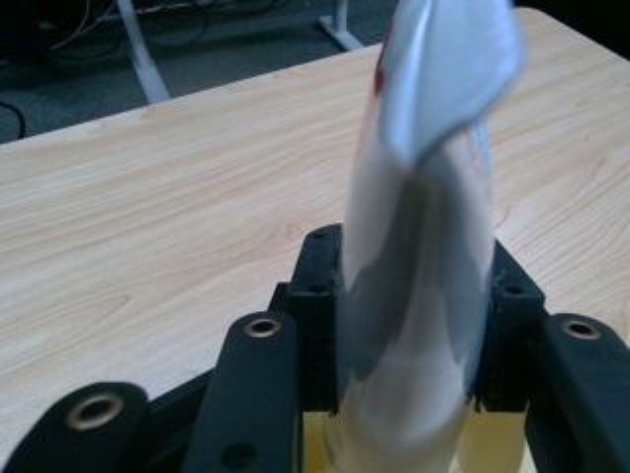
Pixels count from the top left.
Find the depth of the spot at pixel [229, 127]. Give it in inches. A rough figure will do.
The spot at pixel [229, 127] sits about 14 inches away.
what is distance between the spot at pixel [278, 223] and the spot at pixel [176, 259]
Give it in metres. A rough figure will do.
Around 0.07 metres, point to point.
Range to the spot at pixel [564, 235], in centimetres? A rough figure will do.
I'd estimate 28 centimetres.
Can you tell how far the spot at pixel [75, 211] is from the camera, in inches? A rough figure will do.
Approximately 12 inches.
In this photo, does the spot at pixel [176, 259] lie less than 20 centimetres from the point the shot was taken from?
no
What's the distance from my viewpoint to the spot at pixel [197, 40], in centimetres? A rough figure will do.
I'd estimate 167 centimetres.
